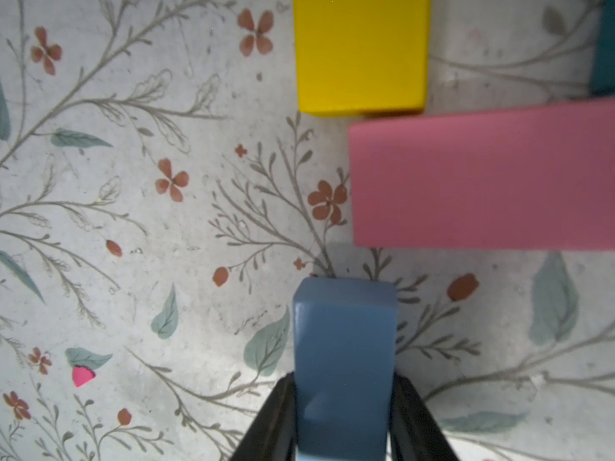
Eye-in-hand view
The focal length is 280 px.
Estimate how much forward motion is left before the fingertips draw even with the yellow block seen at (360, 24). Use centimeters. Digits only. 1.0
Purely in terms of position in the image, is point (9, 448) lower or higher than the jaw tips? lower
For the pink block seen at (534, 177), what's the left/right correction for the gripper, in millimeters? 39 to the right
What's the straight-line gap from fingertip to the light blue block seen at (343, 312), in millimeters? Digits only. 33
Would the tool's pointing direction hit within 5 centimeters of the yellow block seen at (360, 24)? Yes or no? no
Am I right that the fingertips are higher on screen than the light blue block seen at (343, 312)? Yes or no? no
